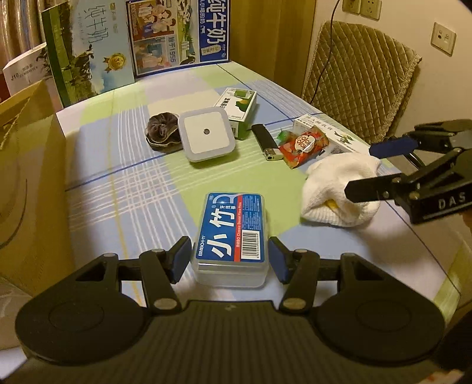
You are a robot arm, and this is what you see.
Toward the white cloth at 330,175, the cardboard box at 238,103 must move in the image in this vertical direction: down.
The depth of the white cloth at 330,175 relative to the cardboard box at 238,103, from the camera's perspective: closer.
Since the white cloth at 330,175 won't move, the blue label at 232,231 must go to the right in the image to meet it.
In terms of distance from the viewer, the blue label is, compared with the cardboard box at 238,103, closer.
